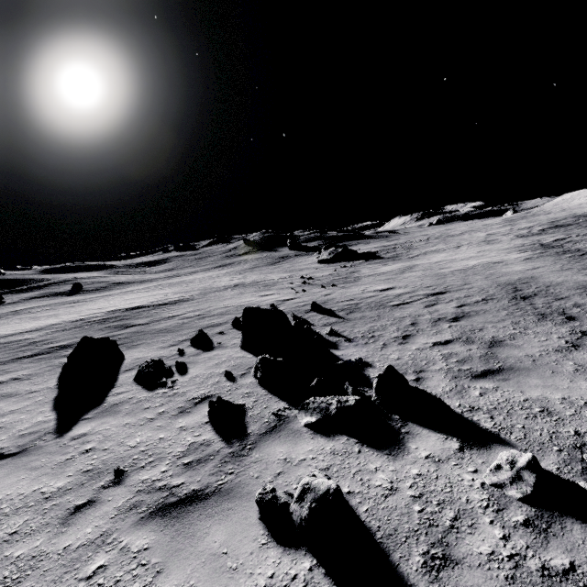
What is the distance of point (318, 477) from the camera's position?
10.8 ft

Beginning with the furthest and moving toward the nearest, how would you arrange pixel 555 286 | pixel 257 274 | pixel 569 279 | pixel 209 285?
pixel 257 274 > pixel 209 285 > pixel 569 279 > pixel 555 286

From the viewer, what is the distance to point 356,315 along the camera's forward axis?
38.7ft

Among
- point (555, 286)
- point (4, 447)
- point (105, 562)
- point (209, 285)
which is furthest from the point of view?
point (209, 285)

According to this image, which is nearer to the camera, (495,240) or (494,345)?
(494,345)

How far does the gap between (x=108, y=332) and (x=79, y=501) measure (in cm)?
1330

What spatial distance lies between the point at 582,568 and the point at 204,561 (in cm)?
330

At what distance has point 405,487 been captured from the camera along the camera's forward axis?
11.3 ft

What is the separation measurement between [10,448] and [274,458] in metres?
5.04

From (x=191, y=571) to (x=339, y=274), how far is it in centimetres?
2357

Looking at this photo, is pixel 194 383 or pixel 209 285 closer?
pixel 194 383

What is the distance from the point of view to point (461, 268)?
1917 cm

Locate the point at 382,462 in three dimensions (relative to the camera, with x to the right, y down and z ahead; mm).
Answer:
(1178, 2230, 3867)

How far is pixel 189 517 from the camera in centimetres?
339

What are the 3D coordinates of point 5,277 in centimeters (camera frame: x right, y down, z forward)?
(-6278, -349, 6388)

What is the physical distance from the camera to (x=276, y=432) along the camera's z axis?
4.84 meters

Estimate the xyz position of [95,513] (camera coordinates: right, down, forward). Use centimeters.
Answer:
(-244, 271, 362)

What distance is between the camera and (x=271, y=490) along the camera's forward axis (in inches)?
135

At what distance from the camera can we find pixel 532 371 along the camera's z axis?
5.79 meters

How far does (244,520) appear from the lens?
326cm

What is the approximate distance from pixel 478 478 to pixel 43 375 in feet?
39.4

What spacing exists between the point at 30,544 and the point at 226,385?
13.0ft

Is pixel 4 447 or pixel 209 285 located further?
pixel 209 285
